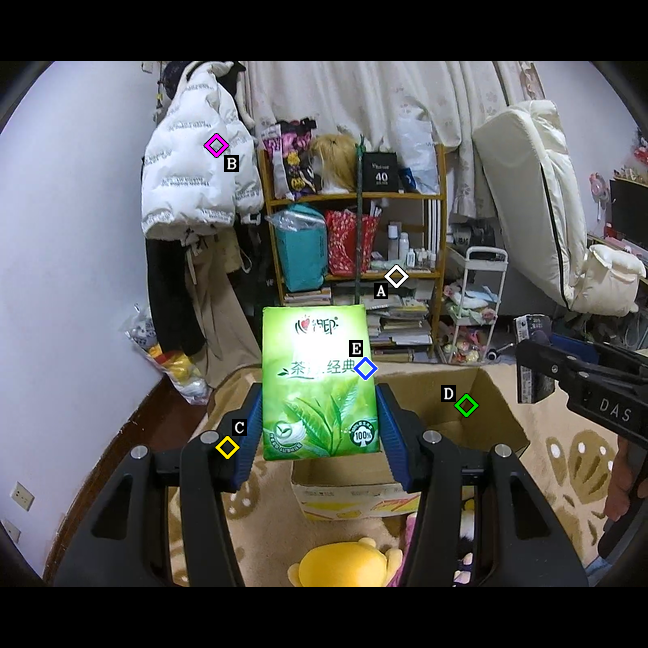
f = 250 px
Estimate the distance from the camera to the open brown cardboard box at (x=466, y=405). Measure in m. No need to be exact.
The open brown cardboard box at (x=466, y=405) sits about 0.32 metres away.
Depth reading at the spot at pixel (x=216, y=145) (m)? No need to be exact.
I'd estimate 0.54 metres.
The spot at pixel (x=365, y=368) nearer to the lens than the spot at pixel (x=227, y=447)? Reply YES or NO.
NO
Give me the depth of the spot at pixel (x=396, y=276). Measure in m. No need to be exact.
Maybe 0.95 metres.
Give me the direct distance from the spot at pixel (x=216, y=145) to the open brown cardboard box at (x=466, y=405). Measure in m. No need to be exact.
The distance is about 0.85 metres.
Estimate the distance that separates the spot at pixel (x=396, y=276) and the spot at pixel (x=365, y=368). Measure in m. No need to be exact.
About 0.91 metres, straight-line.
